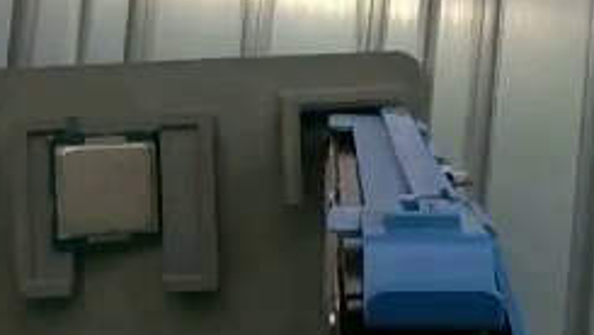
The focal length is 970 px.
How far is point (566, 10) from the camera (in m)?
0.338
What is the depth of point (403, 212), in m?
0.133
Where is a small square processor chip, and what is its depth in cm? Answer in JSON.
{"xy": [103, 190], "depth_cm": 31.4}
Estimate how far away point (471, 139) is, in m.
0.336
